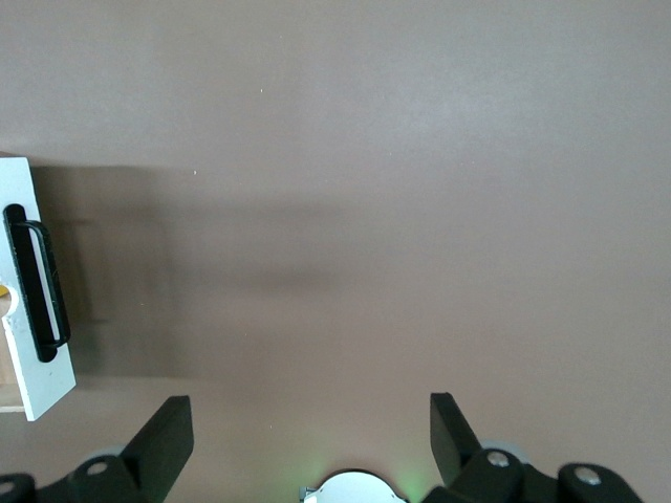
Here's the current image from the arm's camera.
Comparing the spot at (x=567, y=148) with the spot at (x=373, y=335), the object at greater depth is the spot at (x=373, y=335).
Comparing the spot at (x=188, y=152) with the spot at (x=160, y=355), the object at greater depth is the spot at (x=160, y=355).
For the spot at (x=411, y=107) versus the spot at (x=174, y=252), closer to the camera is the spot at (x=411, y=107).
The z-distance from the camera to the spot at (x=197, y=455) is 737 mm.
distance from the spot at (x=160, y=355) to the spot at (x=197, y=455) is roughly 207 mm
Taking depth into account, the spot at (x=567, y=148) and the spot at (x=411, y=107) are 218 mm apart.
